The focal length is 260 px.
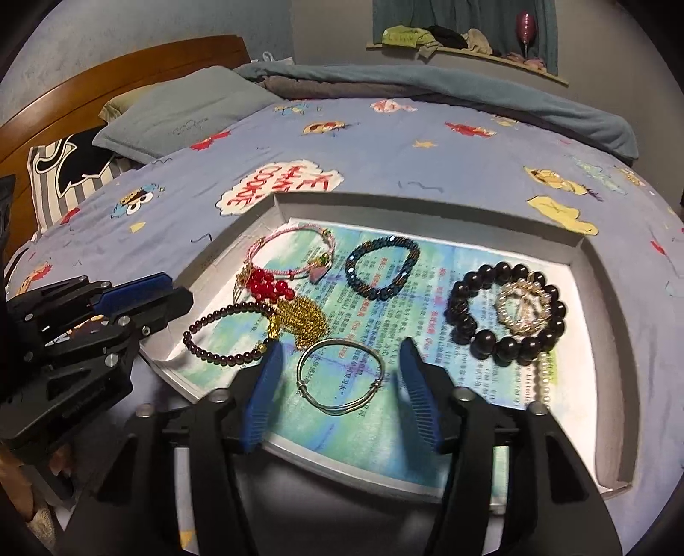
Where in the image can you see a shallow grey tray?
(606, 299)

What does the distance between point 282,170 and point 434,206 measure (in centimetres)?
24.4

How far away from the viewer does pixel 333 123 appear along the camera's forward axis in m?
0.553

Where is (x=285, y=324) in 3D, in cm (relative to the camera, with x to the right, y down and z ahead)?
(-3.4, 2.9, 16.7)

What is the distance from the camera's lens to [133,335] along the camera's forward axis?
96 millimetres

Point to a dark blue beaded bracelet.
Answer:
[382,267]

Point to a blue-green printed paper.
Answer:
(427, 273)

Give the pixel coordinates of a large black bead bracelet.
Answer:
(484, 344)

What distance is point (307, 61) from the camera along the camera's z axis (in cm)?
170.1

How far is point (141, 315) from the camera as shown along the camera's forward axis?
0.351ft

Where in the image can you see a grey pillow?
[184,115]

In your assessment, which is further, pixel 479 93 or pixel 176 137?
pixel 479 93

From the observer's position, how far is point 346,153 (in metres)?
0.392

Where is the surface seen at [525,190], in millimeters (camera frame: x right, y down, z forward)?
(246, -118, 267)

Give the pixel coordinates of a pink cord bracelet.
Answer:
(295, 252)

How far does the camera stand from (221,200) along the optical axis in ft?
1.029

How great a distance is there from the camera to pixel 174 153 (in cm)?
50.8

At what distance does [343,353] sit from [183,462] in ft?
0.382

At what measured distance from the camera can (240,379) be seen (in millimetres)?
85

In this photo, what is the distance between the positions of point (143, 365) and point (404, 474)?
7.31 inches

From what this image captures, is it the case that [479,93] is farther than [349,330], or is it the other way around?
[479,93]

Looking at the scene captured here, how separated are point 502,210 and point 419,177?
4.51 inches

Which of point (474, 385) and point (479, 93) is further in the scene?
point (479, 93)
